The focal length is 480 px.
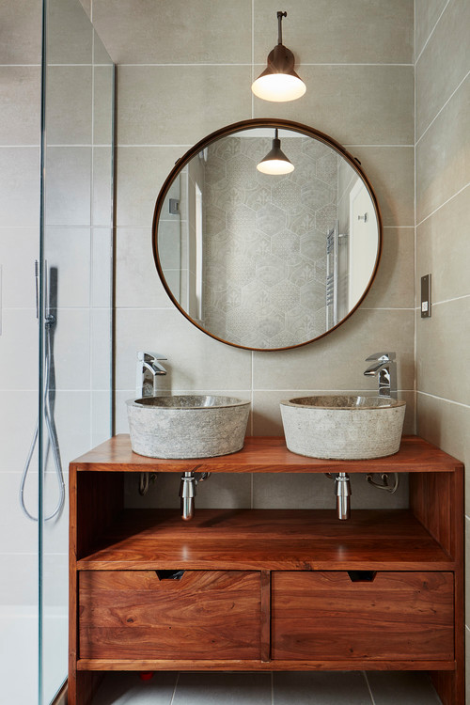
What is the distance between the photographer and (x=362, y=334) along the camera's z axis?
5.85 feet

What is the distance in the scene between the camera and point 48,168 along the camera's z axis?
1.27 meters

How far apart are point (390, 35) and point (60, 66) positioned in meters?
1.20

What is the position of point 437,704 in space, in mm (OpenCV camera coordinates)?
(617, 1072, 1457)

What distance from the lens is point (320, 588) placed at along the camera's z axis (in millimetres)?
1359

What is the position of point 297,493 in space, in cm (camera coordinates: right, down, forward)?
(23, 53, 179)

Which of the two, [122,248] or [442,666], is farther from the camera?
[122,248]

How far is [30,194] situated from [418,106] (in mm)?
1422

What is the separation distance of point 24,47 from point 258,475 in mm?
1752

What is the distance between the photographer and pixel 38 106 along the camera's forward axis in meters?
1.70

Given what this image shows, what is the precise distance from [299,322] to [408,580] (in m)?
0.90

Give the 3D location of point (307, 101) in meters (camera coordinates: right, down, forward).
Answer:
(0.27, -0.93, 1.78)

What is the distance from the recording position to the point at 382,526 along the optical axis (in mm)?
1608

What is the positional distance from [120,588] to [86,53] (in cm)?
167

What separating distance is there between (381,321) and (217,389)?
2.17ft

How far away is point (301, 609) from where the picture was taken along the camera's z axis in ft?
4.46

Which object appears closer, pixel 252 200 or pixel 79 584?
pixel 79 584

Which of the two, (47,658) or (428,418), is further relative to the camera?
(428,418)

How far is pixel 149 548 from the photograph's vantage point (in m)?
1.44

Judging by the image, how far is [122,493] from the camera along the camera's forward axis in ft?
5.88

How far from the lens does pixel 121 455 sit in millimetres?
1429
